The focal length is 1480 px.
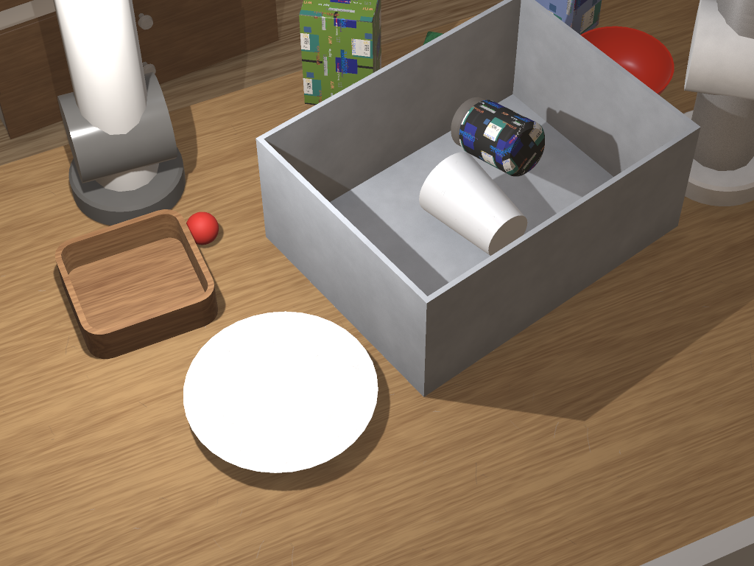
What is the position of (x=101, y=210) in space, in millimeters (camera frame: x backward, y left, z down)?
(-1779, 332, -87)

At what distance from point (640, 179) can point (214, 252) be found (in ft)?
1.675

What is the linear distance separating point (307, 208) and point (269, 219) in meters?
0.122

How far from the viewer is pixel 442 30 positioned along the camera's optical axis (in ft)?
6.618

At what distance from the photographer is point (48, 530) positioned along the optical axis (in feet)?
5.058

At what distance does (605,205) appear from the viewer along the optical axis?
5.359 feet

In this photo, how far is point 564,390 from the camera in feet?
5.402

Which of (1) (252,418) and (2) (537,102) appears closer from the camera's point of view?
(1) (252,418)

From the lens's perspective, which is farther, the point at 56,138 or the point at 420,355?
the point at 56,138

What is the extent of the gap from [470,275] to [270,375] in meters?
0.273

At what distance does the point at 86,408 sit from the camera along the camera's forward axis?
1636 mm

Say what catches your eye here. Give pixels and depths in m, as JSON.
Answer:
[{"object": "jar", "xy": [498, 135], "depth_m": 1.700}, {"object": "cup", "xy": [471, 203], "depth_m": 1.718}]

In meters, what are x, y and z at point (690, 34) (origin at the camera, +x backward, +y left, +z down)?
(-2.009, -0.426, -0.338)

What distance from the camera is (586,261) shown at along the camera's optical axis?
1693 mm

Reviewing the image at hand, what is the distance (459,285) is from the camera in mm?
1530

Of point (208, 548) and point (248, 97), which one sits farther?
point (248, 97)

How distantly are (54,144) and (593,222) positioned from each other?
1.481m

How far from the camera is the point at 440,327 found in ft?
5.127
